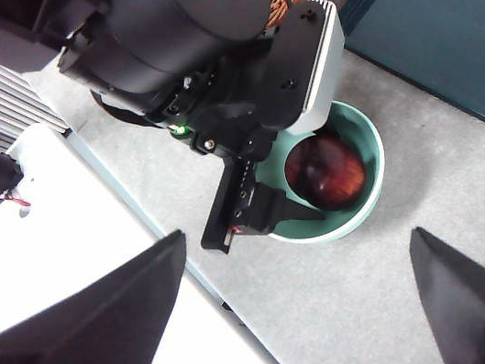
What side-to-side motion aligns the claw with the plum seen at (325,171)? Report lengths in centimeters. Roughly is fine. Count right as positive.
+2

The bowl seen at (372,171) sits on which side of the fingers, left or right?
right

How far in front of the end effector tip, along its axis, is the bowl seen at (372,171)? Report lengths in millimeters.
184

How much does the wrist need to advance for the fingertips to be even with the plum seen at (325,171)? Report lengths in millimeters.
173

